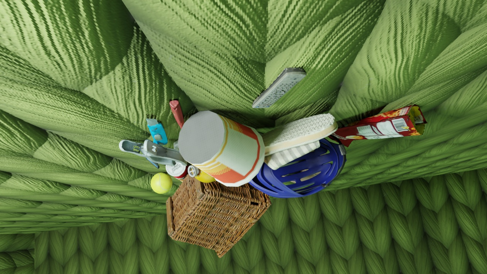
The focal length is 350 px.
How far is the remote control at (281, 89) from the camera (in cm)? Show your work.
Edges: (253, 108), (301, 67)
Real span across the view ≈ 9.5 cm
Apparent span = √((301 - 253)² + (108 - 67)²) = 63 px
Depth = focal length · real span / apparent span = 350 · 9.5 / 63 = 52.8 cm
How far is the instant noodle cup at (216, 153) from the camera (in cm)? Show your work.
Edges: (181, 128), (261, 168)
Real span across the view ≈ 16.0 cm
Apparent span = √((261 - 181)² + (168 - 128)²) = 89 px
Depth = focal length · real span / apparent span = 350 · 16.0 / 89 = 62.9 cm
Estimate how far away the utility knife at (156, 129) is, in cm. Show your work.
Edges: (152, 118), (161, 144)
Real span across the view ≈ 5.2 cm
Apparent span = √((161 - 152)² + (144 - 118)²) = 28 px
Depth = focal length · real span / apparent span = 350 · 5.2 / 28 = 65.0 cm
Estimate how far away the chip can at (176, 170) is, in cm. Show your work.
Edges: (165, 168), (187, 168)
Real span across the view ≈ 6.4 cm
Apparent span = 187 - 165 = 22 px
Depth = focal length · real span / apparent span = 350 · 6.4 / 22 = 101.8 cm
